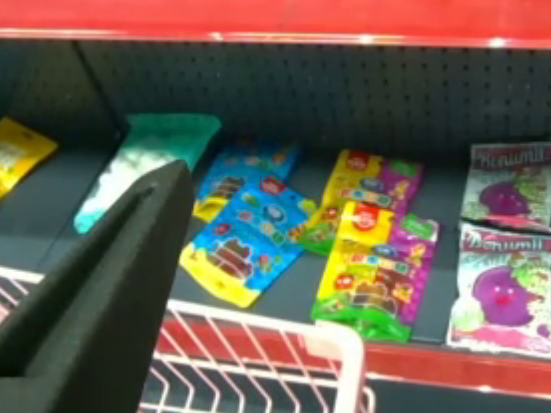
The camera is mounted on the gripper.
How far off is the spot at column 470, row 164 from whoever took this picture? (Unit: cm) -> 78.6 centimetres
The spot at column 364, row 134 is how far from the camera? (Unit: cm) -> 86.9 centimetres
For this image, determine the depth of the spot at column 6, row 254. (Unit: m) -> 0.930 metres
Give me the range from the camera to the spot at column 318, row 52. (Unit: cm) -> 79.9 centimetres
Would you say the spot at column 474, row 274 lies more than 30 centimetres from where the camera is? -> yes
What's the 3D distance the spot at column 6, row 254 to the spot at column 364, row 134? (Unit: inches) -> 19.5 inches
